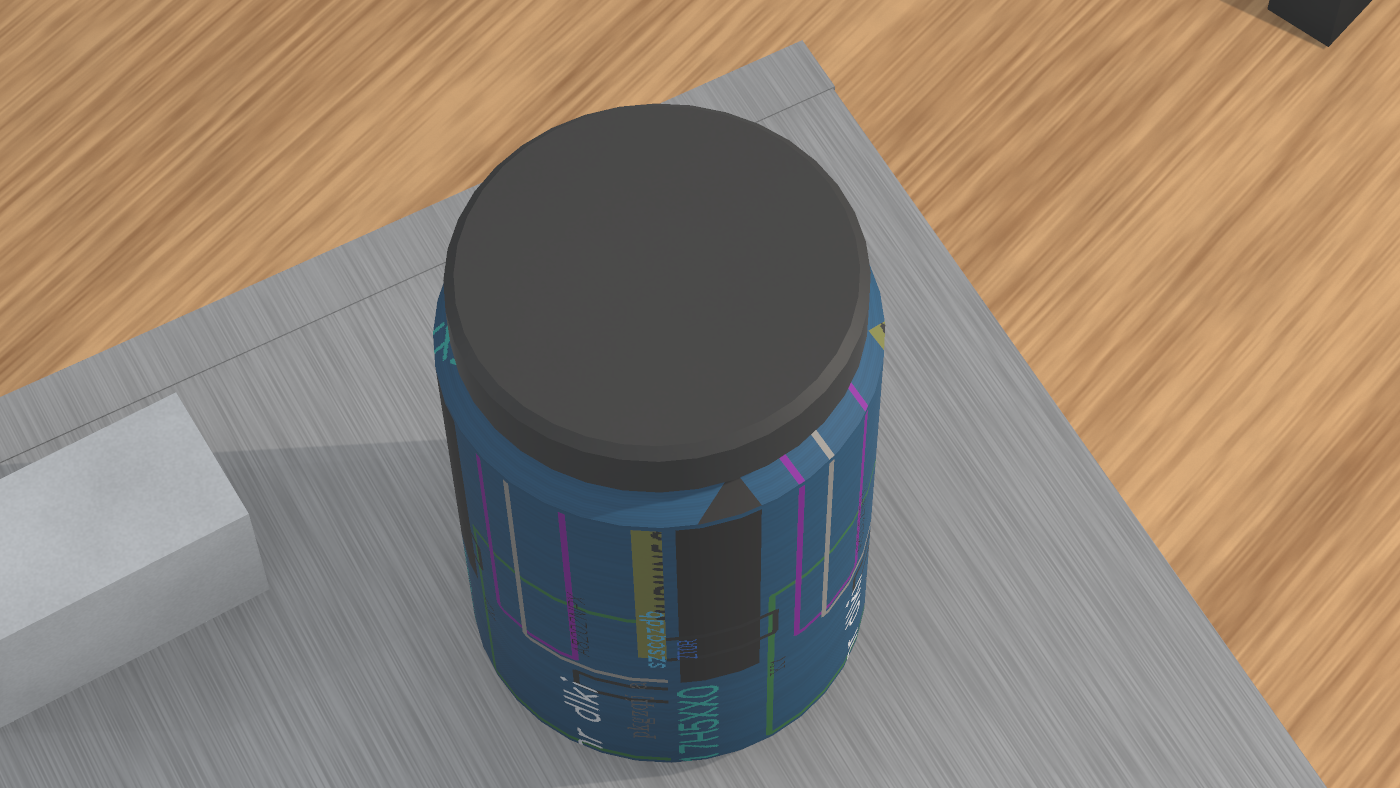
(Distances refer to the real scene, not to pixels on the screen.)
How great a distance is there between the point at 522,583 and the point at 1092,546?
0.472ft

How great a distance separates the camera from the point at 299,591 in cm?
67.4

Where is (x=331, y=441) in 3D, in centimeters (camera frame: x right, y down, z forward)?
(-8.2, 1.1, 69.4)

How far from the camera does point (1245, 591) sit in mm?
1807

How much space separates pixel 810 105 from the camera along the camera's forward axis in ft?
2.428

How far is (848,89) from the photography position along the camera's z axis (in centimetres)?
199.6

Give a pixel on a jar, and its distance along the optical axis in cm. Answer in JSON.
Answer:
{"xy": [662, 427], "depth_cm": 54.6}

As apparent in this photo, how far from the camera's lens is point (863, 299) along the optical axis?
561 millimetres

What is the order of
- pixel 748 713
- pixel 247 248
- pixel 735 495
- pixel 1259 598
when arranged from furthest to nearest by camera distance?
pixel 247 248 → pixel 1259 598 → pixel 748 713 → pixel 735 495

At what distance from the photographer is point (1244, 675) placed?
0.662 meters

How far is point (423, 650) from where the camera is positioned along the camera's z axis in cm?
66.7

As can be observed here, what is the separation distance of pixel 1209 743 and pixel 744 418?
0.161 m

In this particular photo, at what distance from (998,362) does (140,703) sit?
0.204m

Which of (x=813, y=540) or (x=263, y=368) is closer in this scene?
(x=813, y=540)

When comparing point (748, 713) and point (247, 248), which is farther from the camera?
point (247, 248)

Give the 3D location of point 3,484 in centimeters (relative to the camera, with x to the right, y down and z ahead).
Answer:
(-14.5, 1.9, 65.0)

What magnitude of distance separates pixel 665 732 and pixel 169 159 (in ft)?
4.582

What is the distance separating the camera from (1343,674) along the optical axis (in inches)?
70.04
